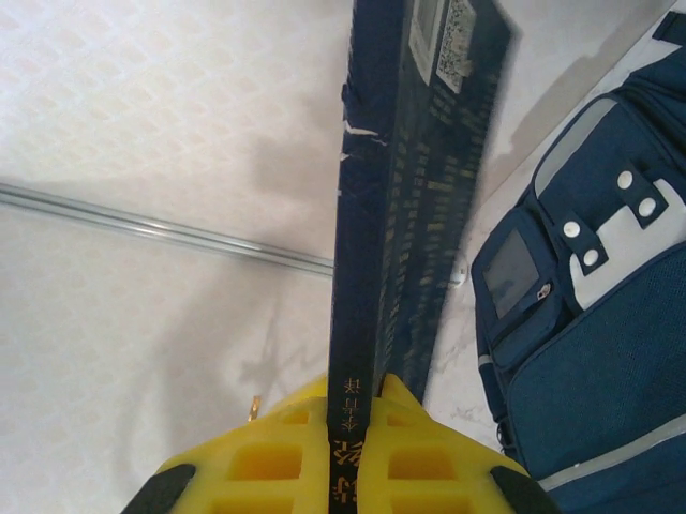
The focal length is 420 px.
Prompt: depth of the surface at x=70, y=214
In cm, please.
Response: Approximately 79.3 cm.

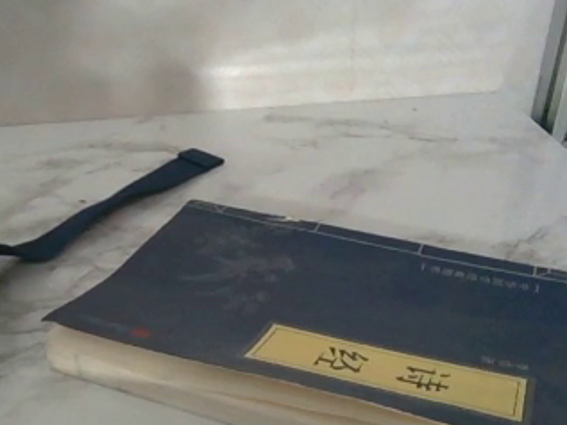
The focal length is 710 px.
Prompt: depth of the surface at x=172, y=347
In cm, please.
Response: Approximately 24.5 cm.

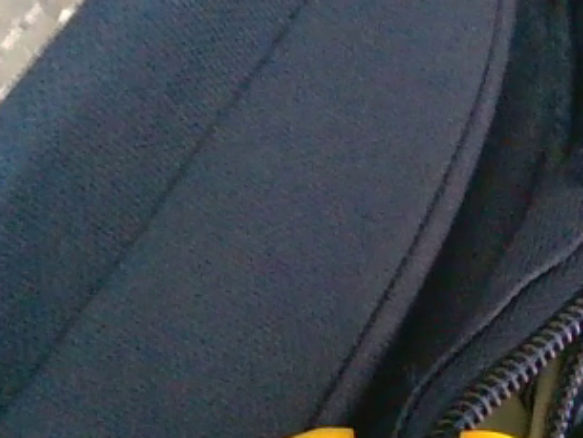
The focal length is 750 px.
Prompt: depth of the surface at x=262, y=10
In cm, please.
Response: Approximately 10.0 cm.

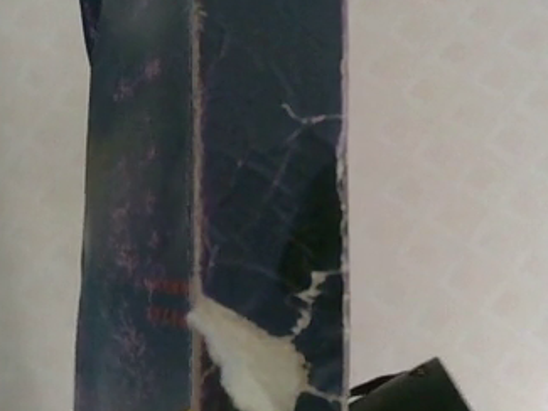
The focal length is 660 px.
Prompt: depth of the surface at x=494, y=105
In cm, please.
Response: Approximately 65.2 cm.

